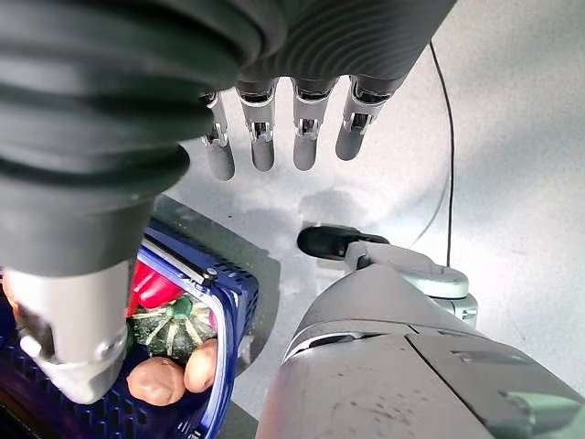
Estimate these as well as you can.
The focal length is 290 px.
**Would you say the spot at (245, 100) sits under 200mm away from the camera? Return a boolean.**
true

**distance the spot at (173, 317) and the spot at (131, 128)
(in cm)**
50.4cm

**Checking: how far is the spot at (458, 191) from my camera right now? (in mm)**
545mm

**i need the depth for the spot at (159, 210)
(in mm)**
671mm

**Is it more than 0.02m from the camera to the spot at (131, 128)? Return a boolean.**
true

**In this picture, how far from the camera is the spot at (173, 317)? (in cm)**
49.5cm

